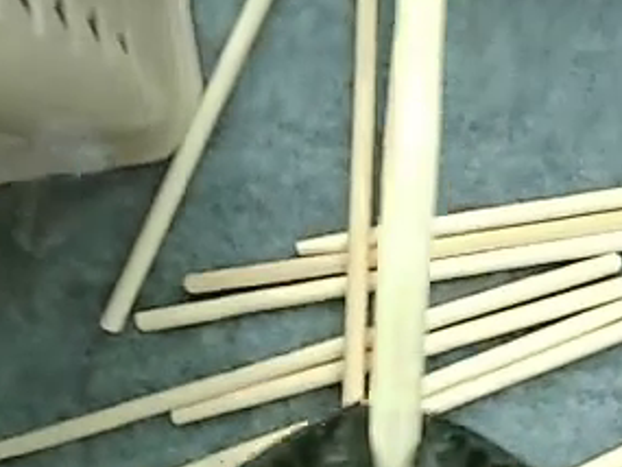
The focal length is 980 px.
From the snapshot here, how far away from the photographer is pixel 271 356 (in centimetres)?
28.3

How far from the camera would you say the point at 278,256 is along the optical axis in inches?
11.16

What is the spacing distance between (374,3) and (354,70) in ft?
0.063

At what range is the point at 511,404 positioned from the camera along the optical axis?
270 millimetres

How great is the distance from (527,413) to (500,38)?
0.345ft

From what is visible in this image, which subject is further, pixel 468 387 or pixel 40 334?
pixel 40 334

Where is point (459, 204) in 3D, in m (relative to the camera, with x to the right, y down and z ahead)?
(0.041, -0.008, 0.272)

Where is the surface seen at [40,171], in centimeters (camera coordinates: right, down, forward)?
(-7.3, -1.7, 28.5)

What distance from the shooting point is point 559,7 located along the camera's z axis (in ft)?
0.875

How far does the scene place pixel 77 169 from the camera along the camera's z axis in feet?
0.943

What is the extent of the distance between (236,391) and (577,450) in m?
0.097

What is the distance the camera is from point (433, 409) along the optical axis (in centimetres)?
27.0

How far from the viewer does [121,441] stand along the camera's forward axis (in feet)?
0.960

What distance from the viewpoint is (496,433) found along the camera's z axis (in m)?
0.270

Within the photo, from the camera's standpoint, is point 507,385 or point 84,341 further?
point 84,341

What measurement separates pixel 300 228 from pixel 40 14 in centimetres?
10.2
